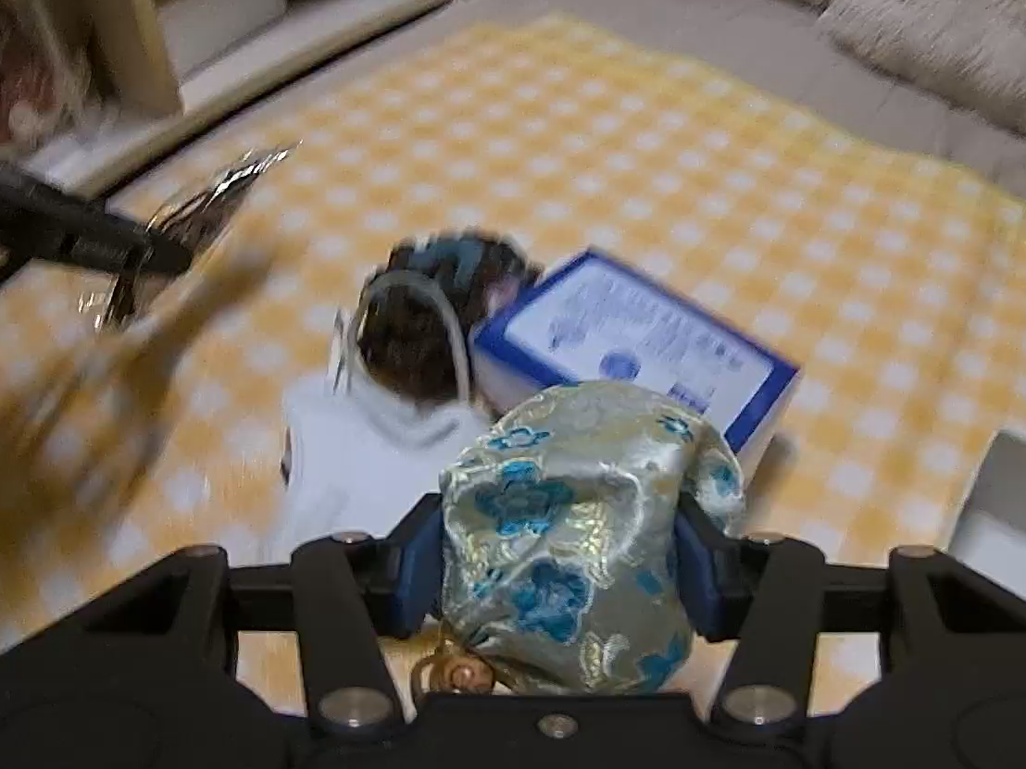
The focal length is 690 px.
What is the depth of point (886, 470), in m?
0.299
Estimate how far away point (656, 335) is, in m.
0.287
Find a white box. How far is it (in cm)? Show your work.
Location: (596, 319)
Opposite edges: (494, 314), (790, 395)
Size in pixels = sqrt((790 - 494)^2 + (395 - 314)^2) = 307 px
Real size ≈ 12.9 cm
Depth = focal length * real size / size in pixels = 690 * 12.9 / 307 = 29.0 cm
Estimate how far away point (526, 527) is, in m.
0.120
